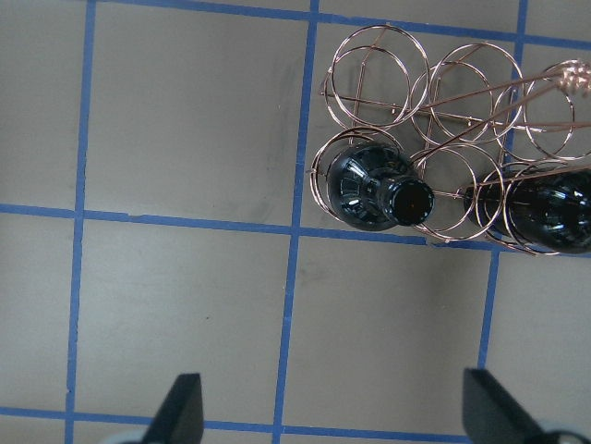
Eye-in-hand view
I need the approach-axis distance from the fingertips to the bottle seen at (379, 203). About 105 mm, forward only.
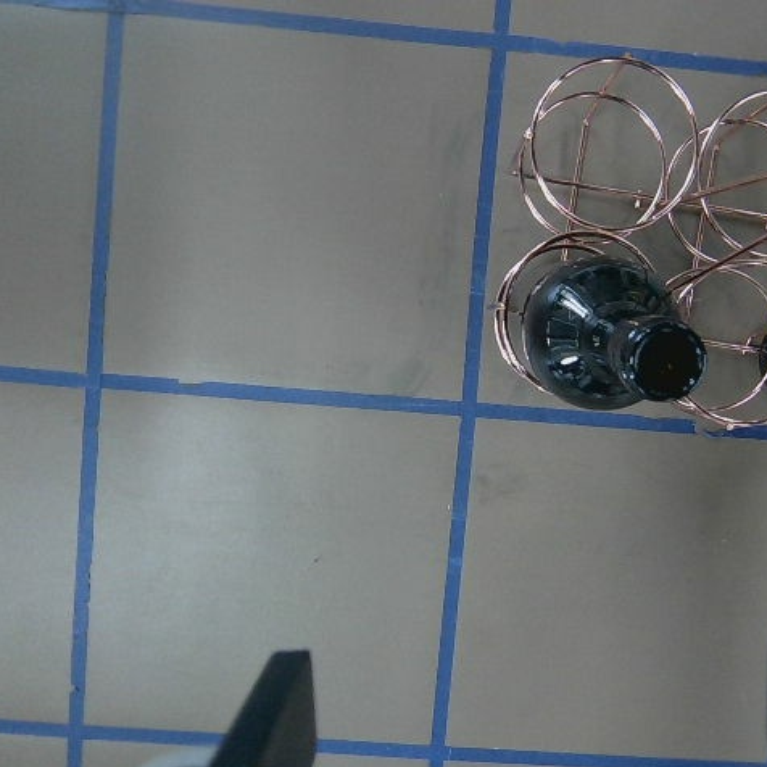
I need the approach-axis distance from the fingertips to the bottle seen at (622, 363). About 91 mm, forward only.
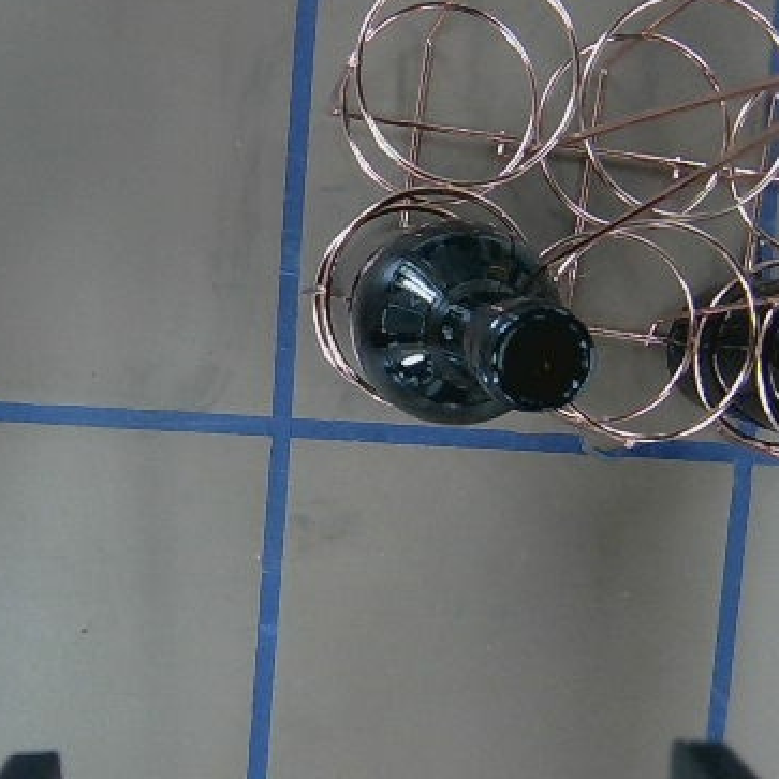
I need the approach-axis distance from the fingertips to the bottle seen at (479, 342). About 103 mm, forward only.
